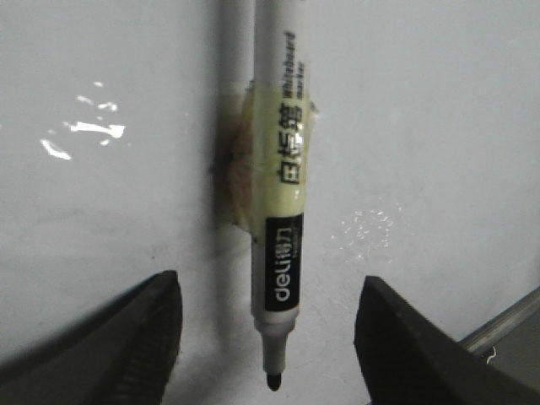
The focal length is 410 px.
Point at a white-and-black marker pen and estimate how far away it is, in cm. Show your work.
Location: (280, 212)
Opposite edges: (252, 194), (304, 195)
Size in pixels = √((304 − 252)² + (195 − 194)²) = 52 px
Actual size ≈ 1.5 cm
Distance from the camera = focal length × actual size ÷ size in pixels = 410 × 1.5 ÷ 52 = 11.8 cm
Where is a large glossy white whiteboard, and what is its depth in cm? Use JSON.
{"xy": [439, 110], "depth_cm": 18.8}
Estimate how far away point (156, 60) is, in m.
0.108
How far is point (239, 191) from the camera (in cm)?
12.4
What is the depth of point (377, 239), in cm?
17.6
